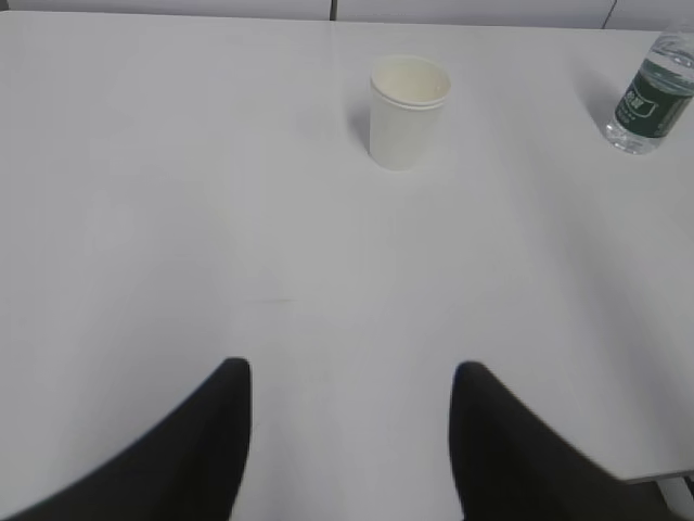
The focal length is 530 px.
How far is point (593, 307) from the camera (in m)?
0.434
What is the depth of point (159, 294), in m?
0.400
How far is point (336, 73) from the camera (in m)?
0.609
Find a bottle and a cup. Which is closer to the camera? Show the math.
Bottle: at (651, 98), depth ~ 52.2 cm
Cup: at (407, 112), depth ~ 44.9 cm
Compare the depths: 44.9 < 52.2
Answer: cup
